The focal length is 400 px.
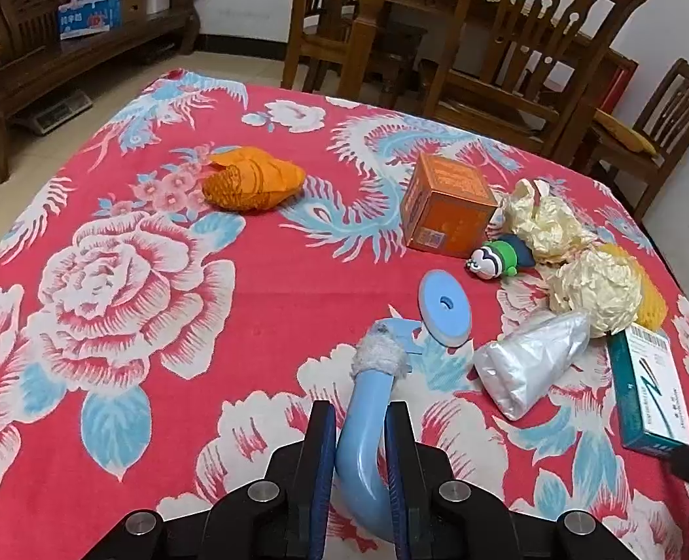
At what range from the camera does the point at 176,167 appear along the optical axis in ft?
0.858

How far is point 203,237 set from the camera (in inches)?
8.55

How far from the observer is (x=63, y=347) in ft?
0.494

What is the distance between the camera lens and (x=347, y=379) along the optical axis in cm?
17.3

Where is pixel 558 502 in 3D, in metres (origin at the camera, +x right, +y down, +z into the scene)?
(0.097, 0.100, 0.144)

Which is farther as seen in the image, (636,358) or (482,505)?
(636,358)

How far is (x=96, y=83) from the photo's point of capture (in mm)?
1695

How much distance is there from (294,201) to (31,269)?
0.552 ft

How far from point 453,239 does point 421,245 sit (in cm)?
2.0

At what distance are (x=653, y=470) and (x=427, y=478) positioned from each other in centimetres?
18.5

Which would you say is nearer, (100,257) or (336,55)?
(100,257)

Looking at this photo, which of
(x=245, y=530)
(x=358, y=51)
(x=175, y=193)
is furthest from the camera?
(x=358, y=51)

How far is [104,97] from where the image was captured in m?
1.580

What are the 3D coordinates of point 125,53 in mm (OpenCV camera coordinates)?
(-1334, -1394, 1907)

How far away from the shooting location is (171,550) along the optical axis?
6.0cm

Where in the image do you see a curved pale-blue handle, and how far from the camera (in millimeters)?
(362, 436), 113 millimeters

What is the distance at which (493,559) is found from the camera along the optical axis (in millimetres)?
55

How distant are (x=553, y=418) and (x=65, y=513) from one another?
22.3 cm

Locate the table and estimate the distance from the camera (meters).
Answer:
[110,332], 0.162 meters
